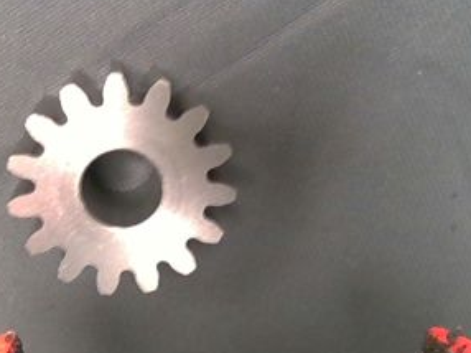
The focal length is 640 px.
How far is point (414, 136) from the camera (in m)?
0.141
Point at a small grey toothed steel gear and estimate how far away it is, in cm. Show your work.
Location: (114, 126)
Edge pixels: (112, 73), (127, 269)
Size in the image = sqrt((127 - 112)**2 + (269 - 73)**2) = 197 px
Real size ~ 3.6 cm
Depth = focal length * real size / size in the image = 640 * 3.6 / 197 = 11.7 cm
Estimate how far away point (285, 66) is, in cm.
13.4
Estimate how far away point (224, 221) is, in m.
0.143
